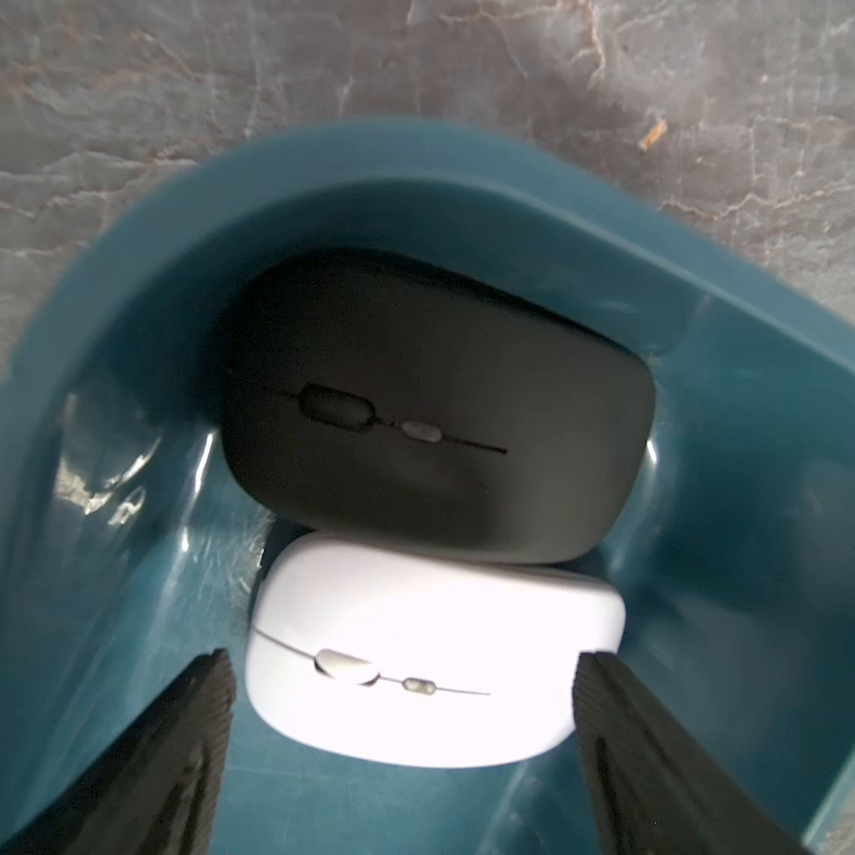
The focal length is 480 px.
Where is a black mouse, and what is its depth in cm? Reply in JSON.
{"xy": [439, 415], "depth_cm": 10.5}
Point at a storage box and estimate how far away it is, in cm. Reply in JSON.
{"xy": [778, 415], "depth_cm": 10.3}
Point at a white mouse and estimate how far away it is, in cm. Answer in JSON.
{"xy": [432, 628], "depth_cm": 11.8}
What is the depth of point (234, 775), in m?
0.14
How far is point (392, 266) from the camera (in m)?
0.10
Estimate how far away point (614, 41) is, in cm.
11.9
